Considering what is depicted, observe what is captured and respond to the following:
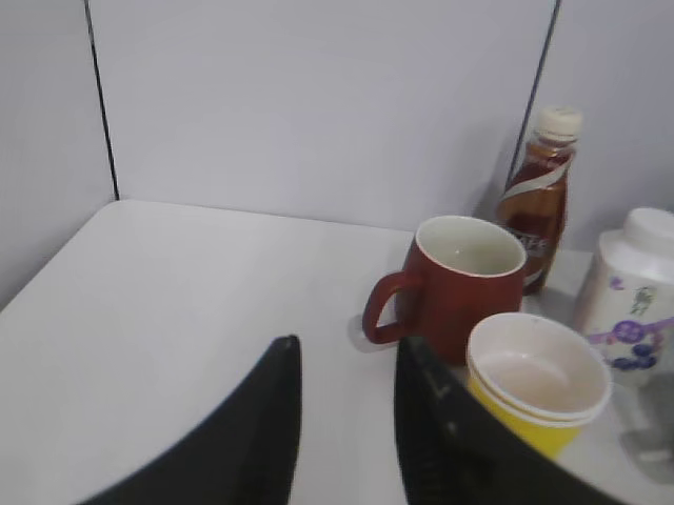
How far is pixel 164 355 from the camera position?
368 mm

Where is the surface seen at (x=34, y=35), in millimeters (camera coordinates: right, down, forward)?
(-243, -160, 419)

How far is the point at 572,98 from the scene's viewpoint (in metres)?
0.48

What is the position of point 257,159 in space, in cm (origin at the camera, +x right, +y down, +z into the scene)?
(-8.2, -7.9, 53.7)

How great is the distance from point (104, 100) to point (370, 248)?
30.2 cm

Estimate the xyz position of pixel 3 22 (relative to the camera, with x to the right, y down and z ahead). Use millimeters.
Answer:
(-246, -157, 384)

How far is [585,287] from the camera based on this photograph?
0.38 metres

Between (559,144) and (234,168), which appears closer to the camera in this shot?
(559,144)

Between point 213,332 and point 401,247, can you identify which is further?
point 401,247

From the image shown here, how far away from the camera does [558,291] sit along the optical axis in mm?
470

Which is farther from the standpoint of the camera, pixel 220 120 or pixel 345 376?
pixel 220 120

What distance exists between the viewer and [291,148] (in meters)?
0.53

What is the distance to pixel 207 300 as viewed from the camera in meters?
0.42

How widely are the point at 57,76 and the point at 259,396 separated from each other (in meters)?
0.46

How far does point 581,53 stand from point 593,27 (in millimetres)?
22

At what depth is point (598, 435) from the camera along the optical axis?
0.33 metres

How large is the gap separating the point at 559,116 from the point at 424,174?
15.7 centimetres

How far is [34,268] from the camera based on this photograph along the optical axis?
0.47 m

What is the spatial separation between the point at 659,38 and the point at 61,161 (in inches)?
21.31

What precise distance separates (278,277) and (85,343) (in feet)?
0.52

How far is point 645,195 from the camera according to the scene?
52.3 centimetres
